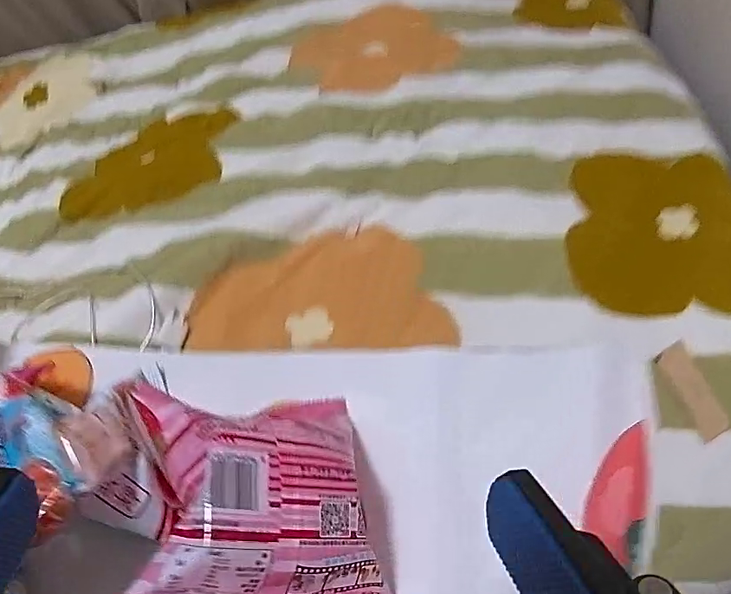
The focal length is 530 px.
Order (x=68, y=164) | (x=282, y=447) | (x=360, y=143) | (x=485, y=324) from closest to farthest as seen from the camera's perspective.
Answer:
(x=282, y=447) → (x=485, y=324) → (x=360, y=143) → (x=68, y=164)

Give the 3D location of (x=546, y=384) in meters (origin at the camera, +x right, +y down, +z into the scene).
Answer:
(0.097, 0.044, 0.269)

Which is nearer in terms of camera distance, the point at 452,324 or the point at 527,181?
the point at 452,324

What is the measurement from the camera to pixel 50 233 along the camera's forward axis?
67.3 cm

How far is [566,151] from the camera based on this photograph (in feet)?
2.024

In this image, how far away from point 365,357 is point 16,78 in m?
1.204

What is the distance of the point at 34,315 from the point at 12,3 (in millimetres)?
1092

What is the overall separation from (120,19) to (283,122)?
30.28 inches

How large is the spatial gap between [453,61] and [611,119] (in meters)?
0.264

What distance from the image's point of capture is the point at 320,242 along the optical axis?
0.595 metres

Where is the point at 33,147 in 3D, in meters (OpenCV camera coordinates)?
(-0.607, -0.294, 0.832)

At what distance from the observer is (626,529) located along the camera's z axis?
20.7cm

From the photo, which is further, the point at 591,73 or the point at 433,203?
the point at 591,73

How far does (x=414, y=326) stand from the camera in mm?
520

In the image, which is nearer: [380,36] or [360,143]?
[360,143]

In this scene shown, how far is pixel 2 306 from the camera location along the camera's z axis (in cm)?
59.3

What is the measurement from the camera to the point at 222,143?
0.720 metres

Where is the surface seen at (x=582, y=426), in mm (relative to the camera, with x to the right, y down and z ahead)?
(113, 63, 251)

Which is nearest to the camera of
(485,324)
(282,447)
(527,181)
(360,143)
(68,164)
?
(282,447)

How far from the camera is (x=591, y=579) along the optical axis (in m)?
0.075

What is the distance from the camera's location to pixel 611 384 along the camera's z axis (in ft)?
0.837

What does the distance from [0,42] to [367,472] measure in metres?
1.571

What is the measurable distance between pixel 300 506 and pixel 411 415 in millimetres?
100
